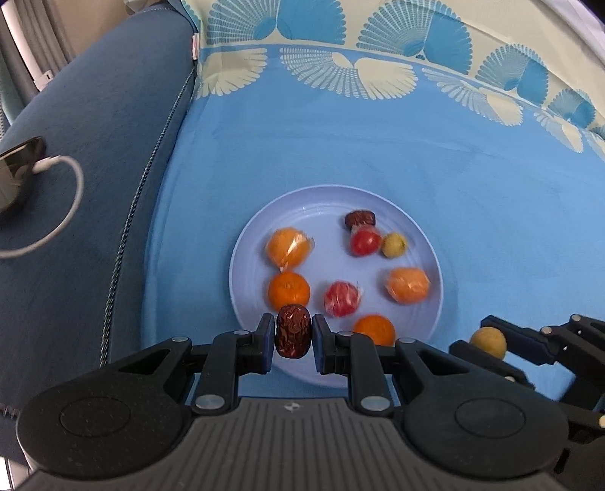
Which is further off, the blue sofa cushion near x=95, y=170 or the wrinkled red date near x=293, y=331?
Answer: The blue sofa cushion is further away.
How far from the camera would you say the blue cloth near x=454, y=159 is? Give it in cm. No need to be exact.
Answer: The blue cloth near x=454, y=159 sits about 35 centimetres away.
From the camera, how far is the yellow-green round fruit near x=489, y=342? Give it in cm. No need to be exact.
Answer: About 14 centimetres.
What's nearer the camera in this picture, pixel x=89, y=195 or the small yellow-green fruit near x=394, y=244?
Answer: Pixel x=89, y=195 is in front.
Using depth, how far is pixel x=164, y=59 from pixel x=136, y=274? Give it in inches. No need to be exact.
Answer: approx 12 inches
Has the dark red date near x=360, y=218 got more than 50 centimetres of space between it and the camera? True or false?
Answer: false
